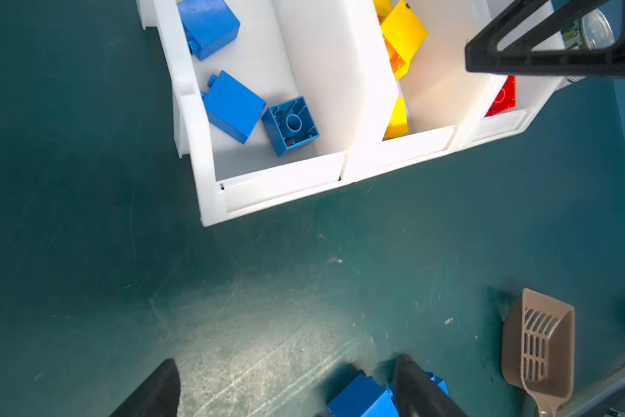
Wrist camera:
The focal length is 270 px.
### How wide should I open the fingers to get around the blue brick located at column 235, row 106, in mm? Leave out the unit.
38

